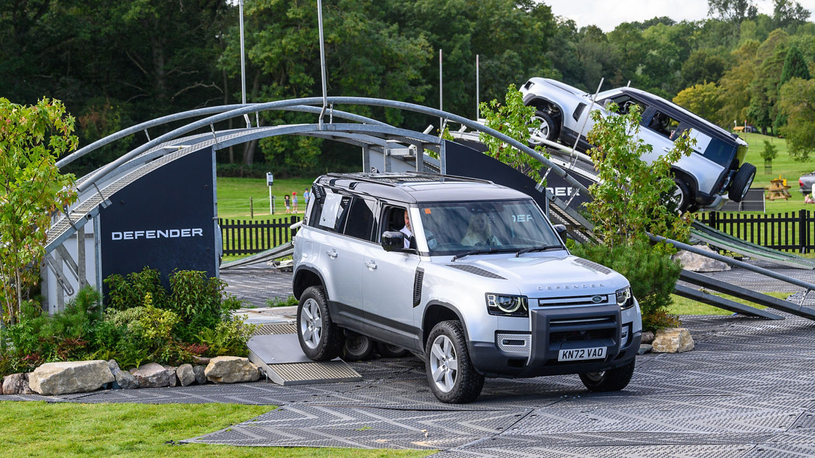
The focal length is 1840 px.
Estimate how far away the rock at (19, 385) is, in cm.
1843.7
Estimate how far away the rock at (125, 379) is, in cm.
1876.6
